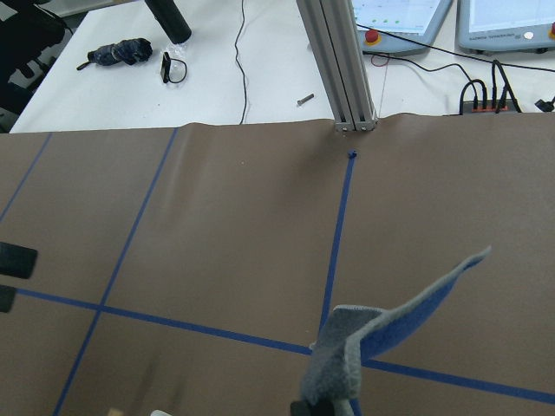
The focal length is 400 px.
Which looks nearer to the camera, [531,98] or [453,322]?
[453,322]

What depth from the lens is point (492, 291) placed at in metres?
0.506

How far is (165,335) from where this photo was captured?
635 millimetres

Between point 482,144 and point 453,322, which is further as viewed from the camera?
point 482,144

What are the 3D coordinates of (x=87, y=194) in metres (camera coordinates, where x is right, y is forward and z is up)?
(-0.416, 0.872, 0.027)

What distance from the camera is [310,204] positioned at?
663 millimetres

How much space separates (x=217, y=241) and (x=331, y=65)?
34.0 centimetres

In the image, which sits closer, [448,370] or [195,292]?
[448,370]

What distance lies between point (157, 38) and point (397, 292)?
1.149 meters

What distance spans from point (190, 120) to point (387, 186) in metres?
0.606

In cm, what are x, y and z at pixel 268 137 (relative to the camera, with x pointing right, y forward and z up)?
(-2.0, 77.1, 13.4)

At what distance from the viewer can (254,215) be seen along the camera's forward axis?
2.270 feet

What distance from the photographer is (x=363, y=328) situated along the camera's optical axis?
17.8cm

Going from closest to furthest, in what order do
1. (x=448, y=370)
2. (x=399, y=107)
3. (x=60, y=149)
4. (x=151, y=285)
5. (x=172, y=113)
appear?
(x=448, y=370) → (x=151, y=285) → (x=399, y=107) → (x=60, y=149) → (x=172, y=113)

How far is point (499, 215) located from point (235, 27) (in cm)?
93.9

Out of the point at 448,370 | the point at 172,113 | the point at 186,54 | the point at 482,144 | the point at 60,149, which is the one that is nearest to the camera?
the point at 448,370

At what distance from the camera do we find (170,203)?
2.539 ft

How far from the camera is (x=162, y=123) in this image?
1.076 m

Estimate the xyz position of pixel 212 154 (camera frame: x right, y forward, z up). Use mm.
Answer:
(-131, 800, 104)

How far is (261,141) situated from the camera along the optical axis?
30.38 inches

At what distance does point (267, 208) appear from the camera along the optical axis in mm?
690

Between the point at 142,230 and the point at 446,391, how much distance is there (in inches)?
22.36

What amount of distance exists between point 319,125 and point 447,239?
312mm
